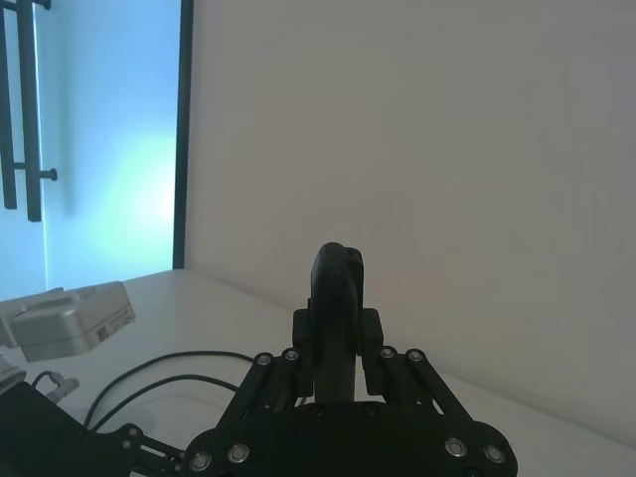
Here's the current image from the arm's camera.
the spot at (520, 238) camera range ... 519 mm.
the spot at (500, 173) camera range ... 522 mm.
the spot at (115, 327) camera range ... 214 mm.
the spot at (255, 42) camera range ... 716 mm.
